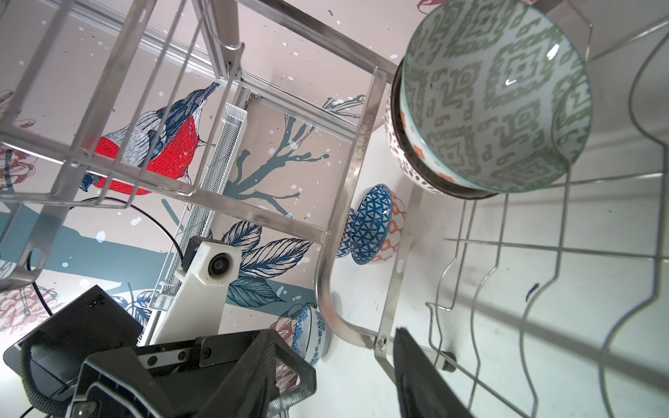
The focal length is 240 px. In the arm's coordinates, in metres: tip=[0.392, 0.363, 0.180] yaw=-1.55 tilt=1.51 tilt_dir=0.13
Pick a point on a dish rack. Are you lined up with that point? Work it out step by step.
Dish rack: pixel (77, 159)
Going straight down, the gripper lands at: (583, 410)
Gap right in the picture ≈ -0.043 m
Gap up in the picture ≈ 0.090 m
Picture right, in the arm's axes = (cos(yaw), sin(yaw)) = (cos(-1.55), sin(-1.55)) = (0.021, -1.000)
Picture up, in the arm's axes = (-sin(yaw), cos(yaw)) = (1.000, 0.021)
Move = gap right * picture right + gap up * picture up = -0.043 * (0.021, -1.000) + 0.090 * (1.000, 0.021) = (0.089, 0.045) m
Goal = tip + move = (0.392, 0.363) + (0.089, 0.045) = (0.481, 0.408) m
Length of the move = sqrt(0.089^2 + 0.045^2) = 0.100 m
Lined up (within 0.02 m)? 0.100 >= 0.02, so no
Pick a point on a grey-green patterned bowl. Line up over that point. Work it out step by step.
Grey-green patterned bowl: pixel (493, 64)
Going straight down, the gripper lands at: (583, 410)
Gap right in the picture ≈ 0.125 m, ignoring height (the point only appears left of the landing spot because of the viewpoint)
Gap up in the picture ≈ 0.147 m
Picture right, in the arm's axes = (cos(yaw), sin(yaw)) = (cos(-1.55), sin(-1.55)) = (0.021, -1.000)
Picture up, in the arm's axes = (-sin(yaw), cos(yaw)) = (1.000, 0.021)
Move = gap right * picture right + gap up * picture up = 0.125 * (0.021, -1.000) + 0.147 * (1.000, 0.021) = (0.150, -0.122) m
Goal = tip + move = (0.392, 0.363) + (0.150, -0.122) = (0.542, 0.241) m
Length of the move = sqrt(0.150^2 + (-0.122)^2) = 0.193 m
Lined up before the move (within 0.02 m)? 0.193 >= 0.02, so no
